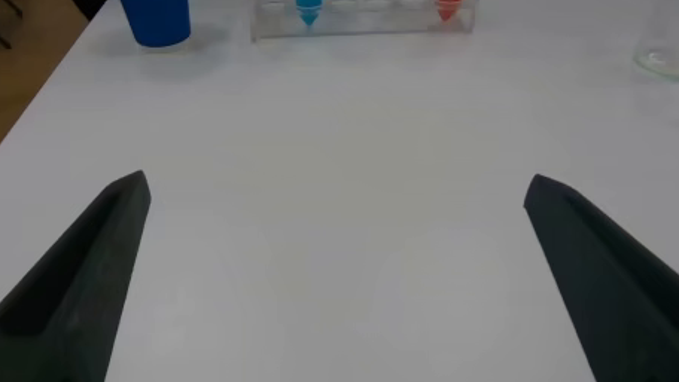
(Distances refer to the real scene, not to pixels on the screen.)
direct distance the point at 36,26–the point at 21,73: 50.3 cm.
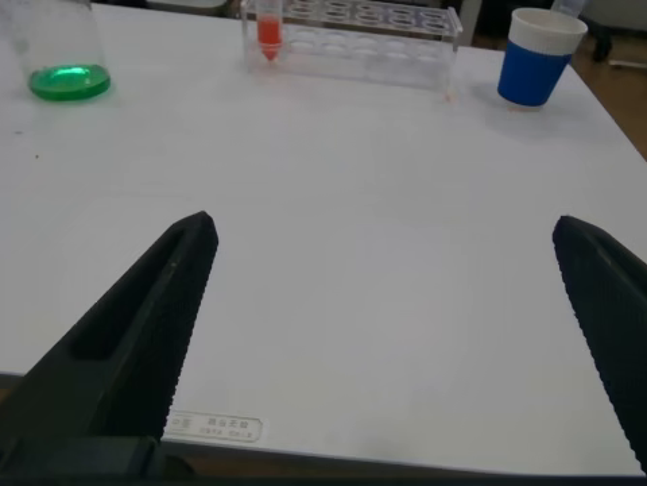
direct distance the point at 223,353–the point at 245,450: 5.5 cm.
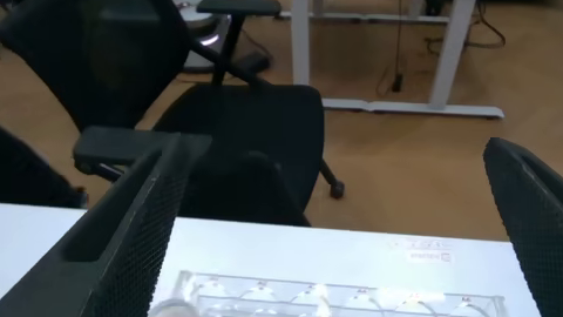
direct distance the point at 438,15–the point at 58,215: 253.3 cm.
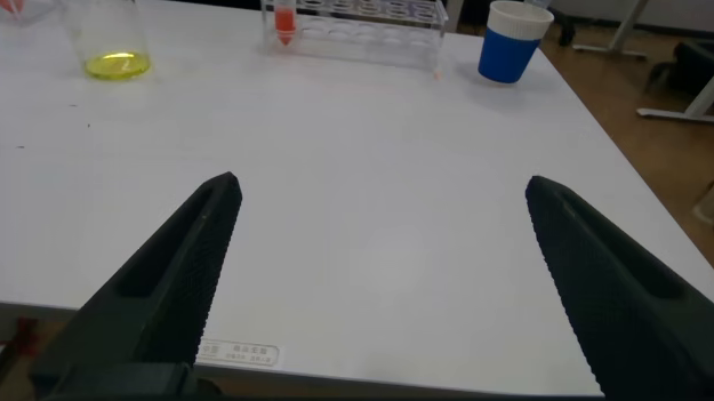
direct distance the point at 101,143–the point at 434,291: 32.1 cm.
